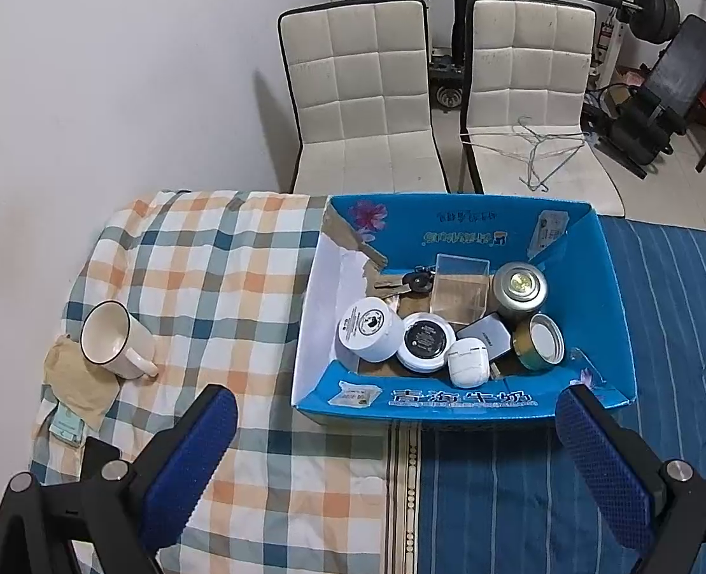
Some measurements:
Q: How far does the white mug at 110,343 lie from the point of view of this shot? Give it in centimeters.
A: 46.5
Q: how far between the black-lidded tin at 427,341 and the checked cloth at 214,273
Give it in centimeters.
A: 31.9
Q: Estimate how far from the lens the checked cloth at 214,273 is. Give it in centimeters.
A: 54.6
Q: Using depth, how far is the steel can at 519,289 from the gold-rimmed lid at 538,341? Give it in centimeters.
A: 6.4
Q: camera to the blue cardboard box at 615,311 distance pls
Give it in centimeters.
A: 33.7
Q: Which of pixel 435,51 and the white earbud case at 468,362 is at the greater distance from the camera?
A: pixel 435,51
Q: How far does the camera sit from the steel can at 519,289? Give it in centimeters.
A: 41.6
